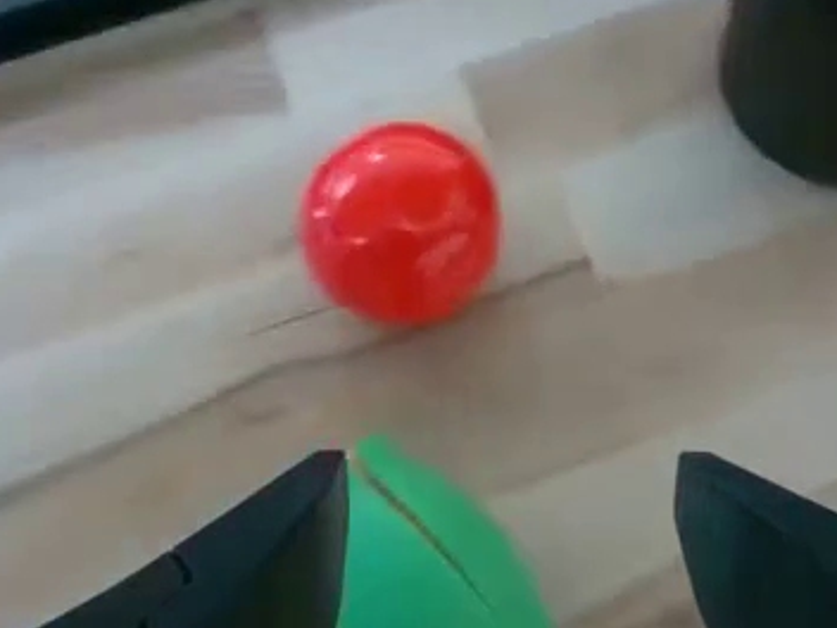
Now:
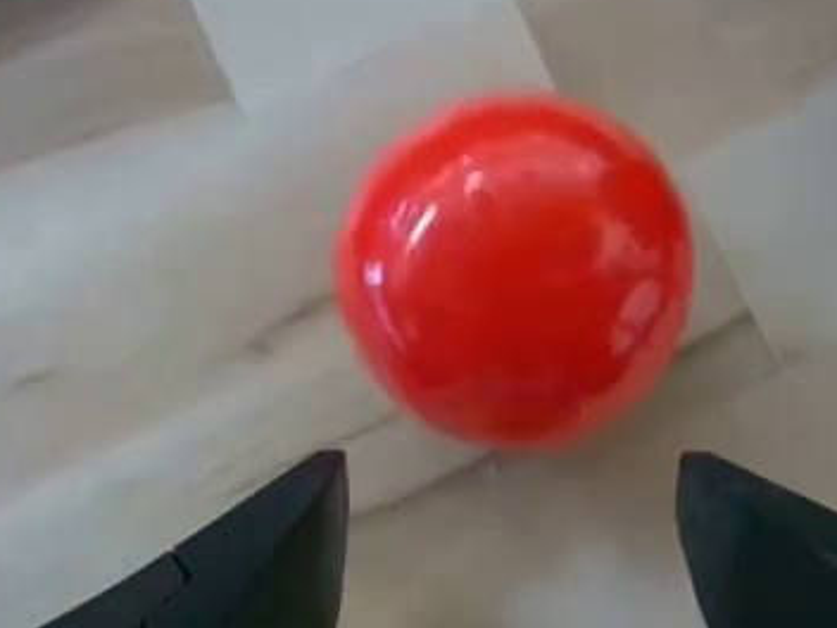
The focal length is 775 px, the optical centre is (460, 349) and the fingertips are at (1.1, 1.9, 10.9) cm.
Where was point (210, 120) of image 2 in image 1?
[269, 119]
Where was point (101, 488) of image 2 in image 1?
[163, 326]
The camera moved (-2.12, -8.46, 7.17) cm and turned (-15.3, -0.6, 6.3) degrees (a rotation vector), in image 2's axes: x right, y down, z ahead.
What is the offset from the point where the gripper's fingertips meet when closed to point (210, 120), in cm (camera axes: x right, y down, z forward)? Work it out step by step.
In image 1: (269, 119)
Lens distortion: small
With the camera's turn undone = (269, 119) rotated by (15.3, 0.6, -6.3) degrees = (215, -104)
Disparity in y = -104 - 120 = -224 px
Pixels from centre = -104 - 349 = -453 px
Depth = (focal length * move down - pixels from centre * move ahead) / disparity = (775 * (-8.46) - (-453) * 7.17) / (-224) = (-6556.5 - (-3248.01)) / (-224) = -3308.49 / (-224) = 14.8 cm
Right of the camera = (x - centre x) * depth / focal length = (210 - 460) * 14.8 / 775 = -4.8 cm
Down from the camera = (y - centre y) * depth / focal length = (120 - 349) * 14.8 / 775 = -4.4 cm
Offset = (right, down, depth) - fingertips = (-4.8, -4.4, 14.8) - (1.1, 1.9, 10.9) = (-5.9, -6.3, 3.9) cm
Between the fingers? no
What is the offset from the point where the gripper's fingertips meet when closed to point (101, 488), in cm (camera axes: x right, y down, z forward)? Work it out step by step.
In image 1: (163, 326)
Lens distortion: small
With the camera's turn undone = (163, 326) rotated by (15.3, 0.6, -6.3) degrees = (148, 147)
Disparity in y = 147 - 488 = -341 px
Pixels from centre = 147 - 349 = -202 px
Depth = (focal length * move down - pixels from centre * move ahead) / disparity = (775 * (-8.46) - (-202) * 7.17) / (-341) = (-6556.5 - (-1448.34)) / (-341) = -5108.16 / (-341) = 15.0 cm
Right of the camera = (x - centre x) * depth / focal length = (101 - 460) * 15.0 / 775 = -6.9 cm
Down from the camera = (y - centre y) * depth / focal length = (488 - 349) * 15.0 / 775 = 2.7 cm
Offset = (right, down, depth) - fingertips = (-6.9, 2.7, 15.0) - (1.1, 1.9, 10.9) = (-8.0, 0.8, 4.1) cm
Between the fingers? no
